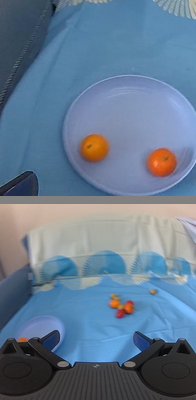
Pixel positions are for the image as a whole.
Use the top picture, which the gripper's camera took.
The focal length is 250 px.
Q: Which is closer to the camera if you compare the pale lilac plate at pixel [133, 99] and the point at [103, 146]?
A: The point at [103, 146] is closest.
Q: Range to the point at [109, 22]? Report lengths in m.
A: Depth: 0.509m.
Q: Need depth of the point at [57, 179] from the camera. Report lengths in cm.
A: I'd say 31.1cm.
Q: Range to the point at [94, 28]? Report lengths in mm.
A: It's about 497mm away.
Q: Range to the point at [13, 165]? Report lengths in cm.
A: Maybe 31.1cm.
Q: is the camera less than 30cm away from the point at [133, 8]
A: No.
